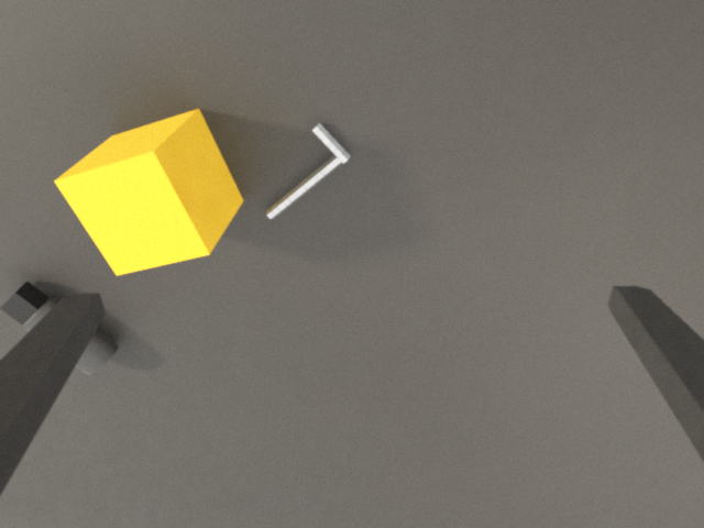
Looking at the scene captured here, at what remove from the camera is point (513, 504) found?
27.6 cm

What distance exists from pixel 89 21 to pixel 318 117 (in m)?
0.075

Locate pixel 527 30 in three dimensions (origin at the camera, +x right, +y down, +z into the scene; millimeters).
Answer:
(48, -64, 157)

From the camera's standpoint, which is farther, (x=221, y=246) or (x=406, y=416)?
(x=406, y=416)

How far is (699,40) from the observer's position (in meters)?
0.153

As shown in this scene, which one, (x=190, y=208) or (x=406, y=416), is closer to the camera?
(x=190, y=208)

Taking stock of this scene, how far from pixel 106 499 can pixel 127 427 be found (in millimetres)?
74

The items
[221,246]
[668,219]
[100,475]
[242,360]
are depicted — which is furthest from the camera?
[100,475]

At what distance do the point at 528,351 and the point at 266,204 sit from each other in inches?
4.51

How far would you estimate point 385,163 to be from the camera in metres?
0.186

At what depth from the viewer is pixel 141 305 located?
0.237 meters

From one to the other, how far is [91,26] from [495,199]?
0.449 feet

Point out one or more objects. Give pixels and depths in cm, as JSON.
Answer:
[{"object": "block", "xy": [154, 194], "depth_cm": 16.4}, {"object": "plug", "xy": [37, 306], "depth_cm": 23.2}, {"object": "hex key", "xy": [316, 175], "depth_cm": 18.8}]

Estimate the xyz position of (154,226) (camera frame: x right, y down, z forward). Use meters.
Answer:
(-0.059, -0.011, 0.170)

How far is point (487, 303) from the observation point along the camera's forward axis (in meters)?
0.211

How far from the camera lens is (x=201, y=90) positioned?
181 mm

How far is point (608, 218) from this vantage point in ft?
0.608

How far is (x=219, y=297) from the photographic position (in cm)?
22.9
